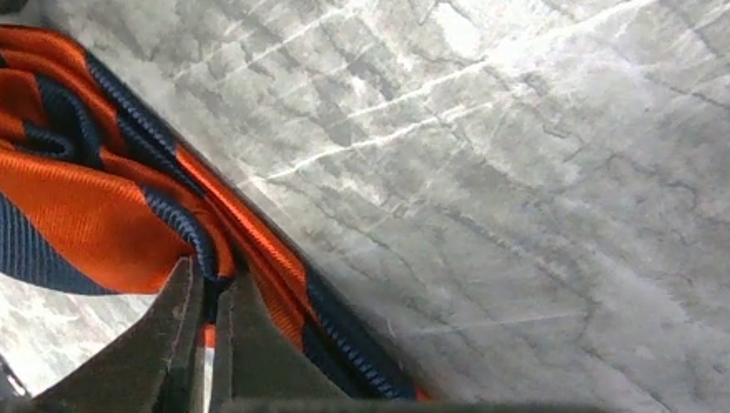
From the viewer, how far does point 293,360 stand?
92 mm

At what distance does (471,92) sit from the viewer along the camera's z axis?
0.096 meters

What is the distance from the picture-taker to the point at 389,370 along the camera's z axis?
13.1 centimetres

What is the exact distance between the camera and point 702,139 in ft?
0.271

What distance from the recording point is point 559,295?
10.5cm

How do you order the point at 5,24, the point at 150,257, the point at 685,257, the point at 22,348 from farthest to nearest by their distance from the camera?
the point at 22,348 > the point at 5,24 > the point at 150,257 > the point at 685,257

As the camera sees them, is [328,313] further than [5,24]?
No

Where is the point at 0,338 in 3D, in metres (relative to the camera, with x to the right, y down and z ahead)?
(-0.172, 0.063, 0.320)

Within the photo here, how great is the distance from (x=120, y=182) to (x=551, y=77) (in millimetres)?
83

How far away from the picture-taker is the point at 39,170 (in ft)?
0.424

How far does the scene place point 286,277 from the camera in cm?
13.6

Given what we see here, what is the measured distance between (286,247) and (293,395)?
0.185 feet

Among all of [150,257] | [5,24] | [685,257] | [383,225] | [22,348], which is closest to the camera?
[685,257]

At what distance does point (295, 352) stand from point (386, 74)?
0.040m

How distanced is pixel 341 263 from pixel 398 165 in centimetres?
2.8

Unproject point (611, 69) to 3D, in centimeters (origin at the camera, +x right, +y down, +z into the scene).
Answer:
(2.6, -1.5, 8.4)

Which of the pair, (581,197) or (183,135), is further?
(183,135)

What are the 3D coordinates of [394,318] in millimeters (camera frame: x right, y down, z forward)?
(5, 20, 130)

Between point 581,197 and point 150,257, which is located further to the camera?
point 150,257

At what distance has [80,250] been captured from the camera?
0.136 meters

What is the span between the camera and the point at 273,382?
84mm

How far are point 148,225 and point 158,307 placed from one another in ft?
0.102
